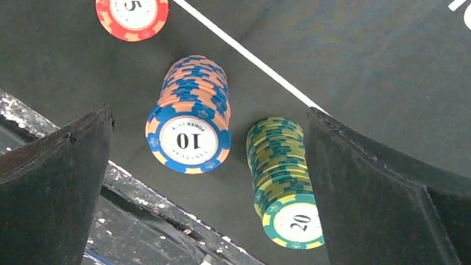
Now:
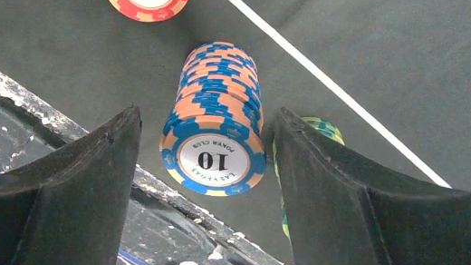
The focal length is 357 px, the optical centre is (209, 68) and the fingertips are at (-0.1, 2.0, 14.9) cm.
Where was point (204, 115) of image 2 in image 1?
[179, 102]
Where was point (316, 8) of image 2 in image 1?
[269, 23]
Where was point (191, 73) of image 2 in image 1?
[170, 78]
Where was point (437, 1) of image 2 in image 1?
[360, 12]
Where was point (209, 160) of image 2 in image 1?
[185, 140]
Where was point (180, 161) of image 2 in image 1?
[162, 143]
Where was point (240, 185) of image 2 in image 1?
[212, 161]
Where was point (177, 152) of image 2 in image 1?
[159, 134]
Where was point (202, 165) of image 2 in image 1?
[180, 145]
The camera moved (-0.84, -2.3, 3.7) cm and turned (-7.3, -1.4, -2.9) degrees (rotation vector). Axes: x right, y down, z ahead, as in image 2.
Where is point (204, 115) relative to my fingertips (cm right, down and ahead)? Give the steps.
Match in image 1: (179, 102)
Lens distortion: small
Corrected for the turn = (179, 102) rotated by (7.3, 1.4, 2.9) degrees = (187, 55)
Disparity in y = 55 - 115 = -60 px
Pixels from centre = 55 - 68 = -13 px
Depth = (focal length * move down - pixels from centre * move ahead) / disparity = (357 * (-2.3) - (-13) * 3.7) / (-60) = (-821.1 - (-48.1)) / (-60) = -773 / (-60) = 12.9 cm
Right of the camera = (x - centre x) * depth / focal length = (204 - 209) * 12.9 / 357 = -0.2 cm
Down from the camera = (y - centre y) * depth / focal length = (115 - 68) * 12.9 / 357 = 1.7 cm
Offset = (right, down, depth) - fingertips = (-0.2, 1.7, 12.9) - (-0.1, 2.0, 14.9) = (-0.1, -0.3, -2.0) cm
Between the fingers? maybe
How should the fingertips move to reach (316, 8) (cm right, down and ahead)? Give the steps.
Match in image 1: (269, 23)
Lens distortion: small
Corrected for the turn = (269, 23) rotated by (7.3, 1.4, 2.9) degrees = (283, -21)
Disparity in x = 283 - 316 = -33 px
Pixels from centre = 283 - 209 = 74 px
Depth = (focal length * move right - pixels from centre * move ahead) / disparity = (357 * (-0.84) - 74 * 3.7) / (-33) = (-299.88 - 273.8) / (-33) = -573.68 / (-33) = 17.4 cm
Right of the camera = (x - centre x) * depth / focal length = (316 - 209) * 17.4 / 357 = 5.2 cm
Down from the camera = (y - centre y) * depth / focal length = (8 - 68) * 17.4 / 357 = -2.9 cm
Offset = (right, down, depth) - fingertips = (5.2, -2.9, 17.4) - (-0.1, 2.0, 14.9) = (5.3, -4.9, 2.5) cm
Between the fingers? no
